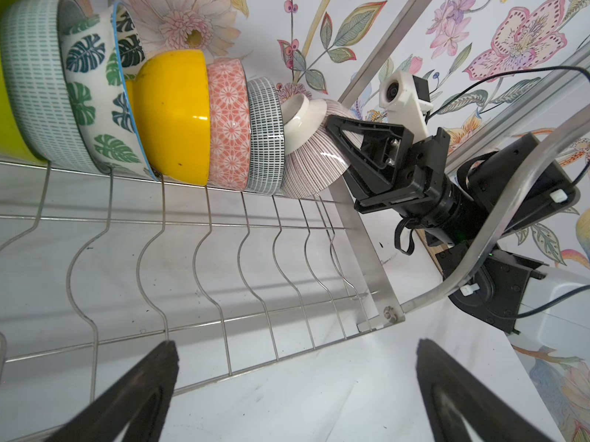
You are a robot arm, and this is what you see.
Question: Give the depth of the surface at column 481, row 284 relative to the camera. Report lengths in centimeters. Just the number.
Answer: 23.1

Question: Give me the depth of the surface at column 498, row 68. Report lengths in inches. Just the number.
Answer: 18.7

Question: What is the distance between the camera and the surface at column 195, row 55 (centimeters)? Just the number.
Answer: 19.4

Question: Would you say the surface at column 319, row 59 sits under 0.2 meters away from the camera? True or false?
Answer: False

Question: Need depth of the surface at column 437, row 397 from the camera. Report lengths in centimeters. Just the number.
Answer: 8.4

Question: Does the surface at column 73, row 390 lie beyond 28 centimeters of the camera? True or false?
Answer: False

